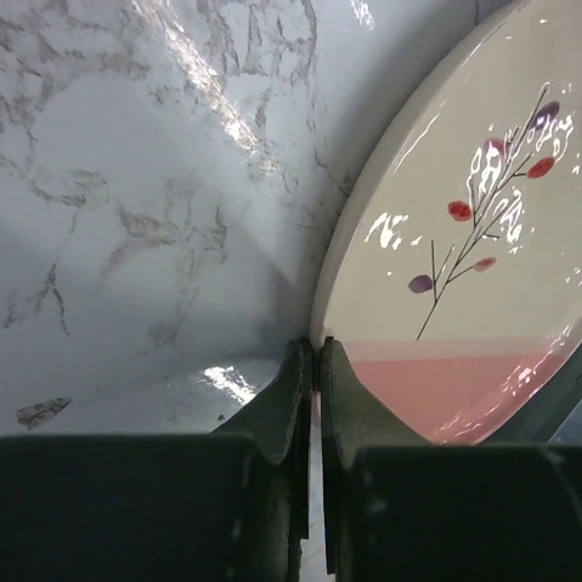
Would a robot that picked up the marble at (143, 163) and carried it to the plate at (503, 207) need to move it farther from the camera or closer to the camera?
Answer: farther
For a robot that picked up the marble at (143, 163), which way would it carry it to reach the plate at (503, 207), left or right in the frame?
Answer: right
